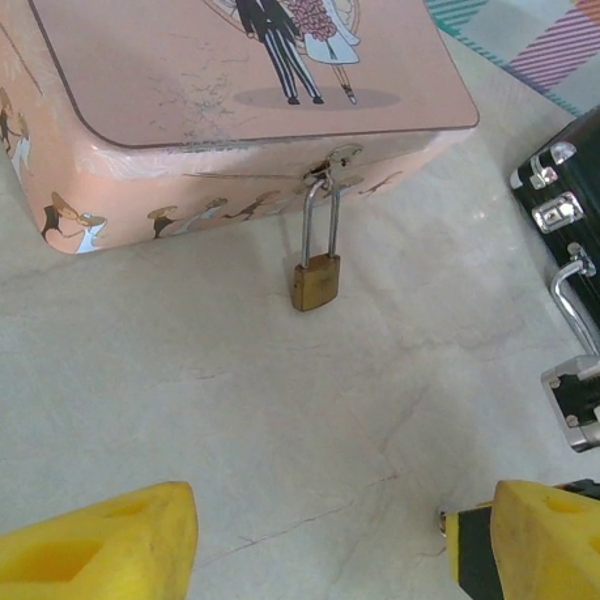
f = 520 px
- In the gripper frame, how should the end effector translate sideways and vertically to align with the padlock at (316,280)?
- Left: 12 mm and down: 35 mm
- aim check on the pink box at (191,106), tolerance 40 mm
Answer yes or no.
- No
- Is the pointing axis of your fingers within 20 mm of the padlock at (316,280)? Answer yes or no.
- No
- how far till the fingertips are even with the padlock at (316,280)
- 195 mm
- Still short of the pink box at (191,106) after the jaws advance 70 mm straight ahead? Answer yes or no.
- Yes
